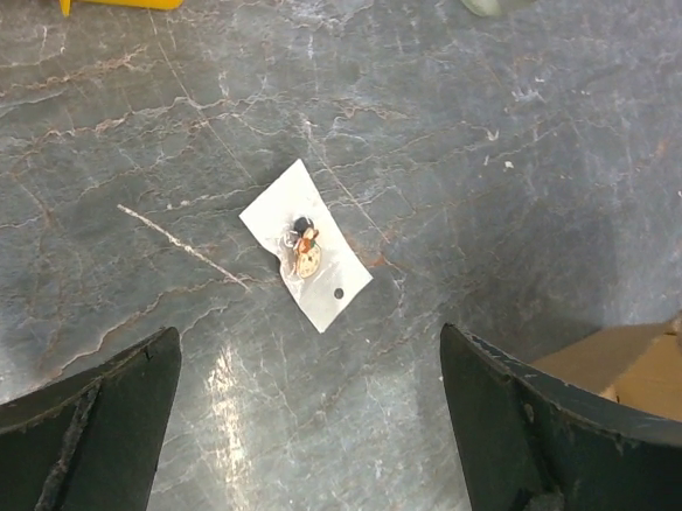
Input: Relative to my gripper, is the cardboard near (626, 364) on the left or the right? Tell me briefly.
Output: Right, judging by the image.
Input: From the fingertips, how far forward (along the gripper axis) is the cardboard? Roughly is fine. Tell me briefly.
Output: About 0.06 m.
